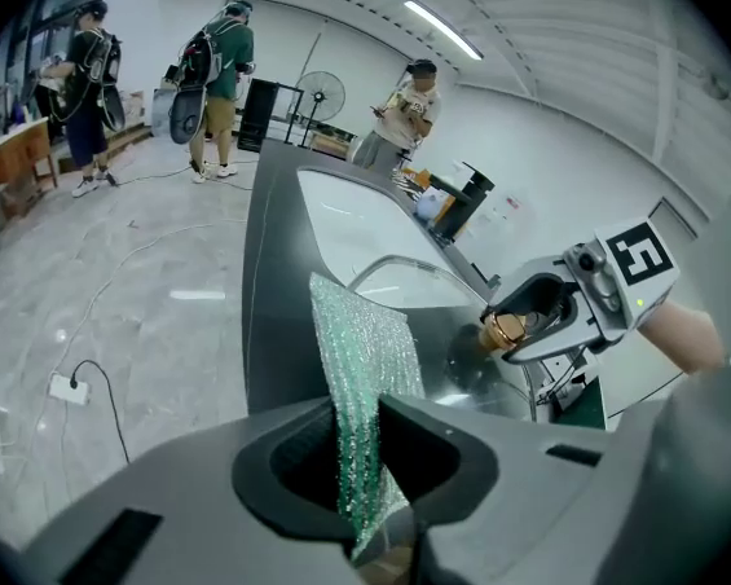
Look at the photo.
distance the cloth seen at (365, 369) to point (287, 168): 45.2 cm
distance point (282, 132) to point (188, 224): 271.1 cm
distance point (447, 161) to point (199, 216): 390.5 cm
distance point (337, 407) to point (267, 289): 12.4 cm
